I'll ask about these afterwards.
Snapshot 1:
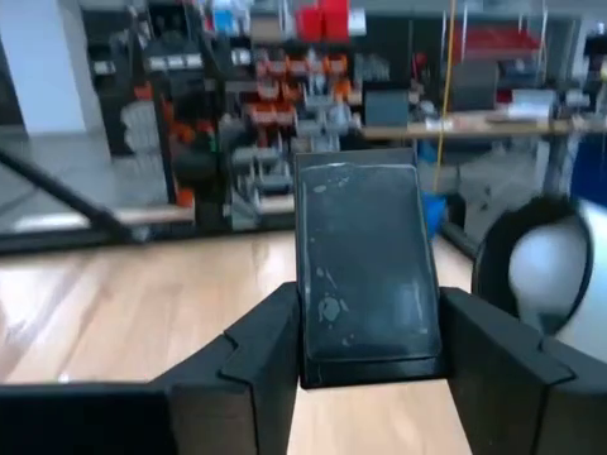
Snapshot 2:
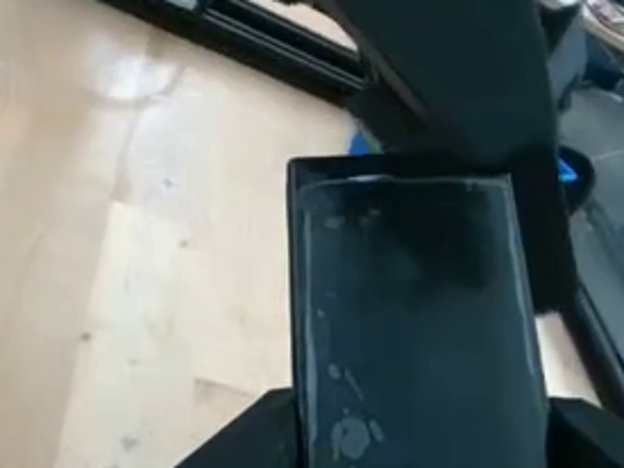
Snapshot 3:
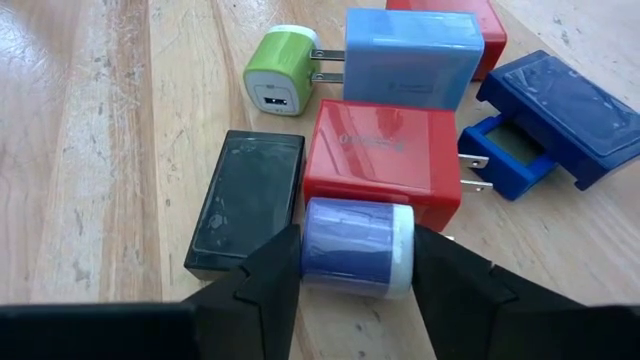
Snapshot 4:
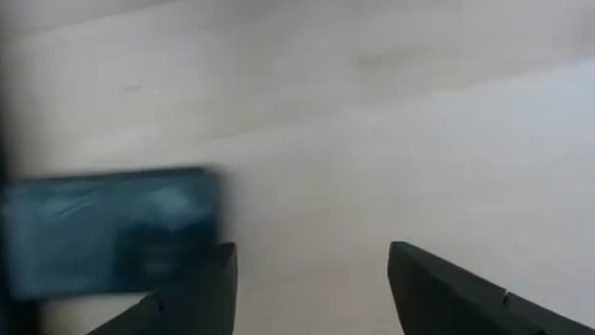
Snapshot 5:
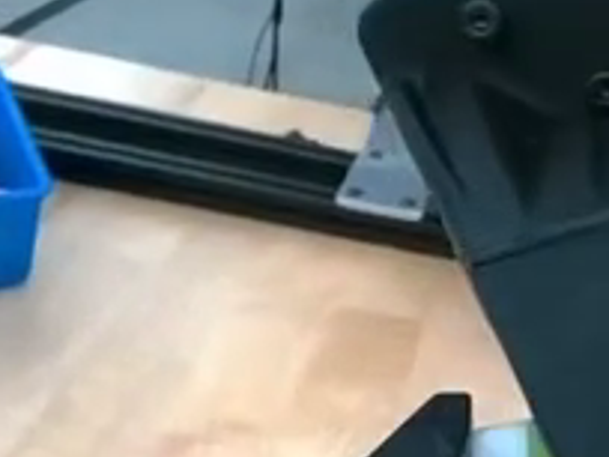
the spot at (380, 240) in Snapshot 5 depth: 56.0 cm.
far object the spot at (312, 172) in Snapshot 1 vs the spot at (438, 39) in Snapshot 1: The spot at (438, 39) in Snapshot 1.
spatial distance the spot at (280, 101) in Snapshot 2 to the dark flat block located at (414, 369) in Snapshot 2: 45.4 cm.
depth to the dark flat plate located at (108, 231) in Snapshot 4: 11.3 cm.
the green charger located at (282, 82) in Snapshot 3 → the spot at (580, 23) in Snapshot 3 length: 20.7 cm.
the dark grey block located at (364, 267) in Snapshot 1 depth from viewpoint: 9.7 cm.
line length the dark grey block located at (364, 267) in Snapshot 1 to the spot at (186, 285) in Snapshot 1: 48.1 cm.
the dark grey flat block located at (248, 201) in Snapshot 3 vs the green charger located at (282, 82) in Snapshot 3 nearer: The dark grey flat block.
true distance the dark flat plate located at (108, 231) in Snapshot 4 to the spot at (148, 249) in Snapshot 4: 1.3 cm.
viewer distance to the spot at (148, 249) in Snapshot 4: 11.3 cm.
